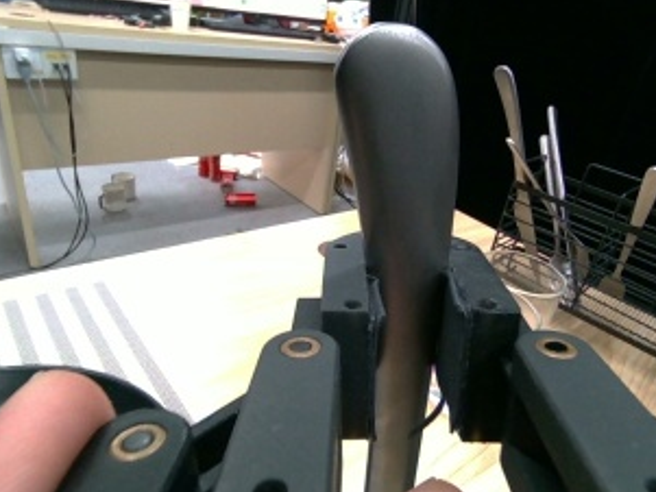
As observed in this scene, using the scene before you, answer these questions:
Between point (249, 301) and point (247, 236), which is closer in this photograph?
point (249, 301)

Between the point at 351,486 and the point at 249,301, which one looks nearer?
the point at 351,486

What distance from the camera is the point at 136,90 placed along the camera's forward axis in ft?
4.95

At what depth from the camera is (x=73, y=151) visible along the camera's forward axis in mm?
1417

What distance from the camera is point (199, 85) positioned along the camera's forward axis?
63.86 inches

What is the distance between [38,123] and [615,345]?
1522 millimetres

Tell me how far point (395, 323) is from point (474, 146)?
5.139 feet

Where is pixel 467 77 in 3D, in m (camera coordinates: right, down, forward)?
(0.446, -0.539, 1.484)

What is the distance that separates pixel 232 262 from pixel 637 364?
1.357 ft

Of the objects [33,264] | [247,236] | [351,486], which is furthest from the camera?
[33,264]

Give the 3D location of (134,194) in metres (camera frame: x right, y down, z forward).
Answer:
(-0.843, -0.224, 2.118)

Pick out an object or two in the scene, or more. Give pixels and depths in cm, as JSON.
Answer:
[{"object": "smooth grey metal utensil handle", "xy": [399, 183], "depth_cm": 8.0}]

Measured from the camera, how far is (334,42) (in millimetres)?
1958

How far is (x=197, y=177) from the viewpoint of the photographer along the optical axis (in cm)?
243.4

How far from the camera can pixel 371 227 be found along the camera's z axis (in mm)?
86

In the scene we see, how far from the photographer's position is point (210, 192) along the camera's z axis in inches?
90.37

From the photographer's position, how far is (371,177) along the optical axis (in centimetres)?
8.1
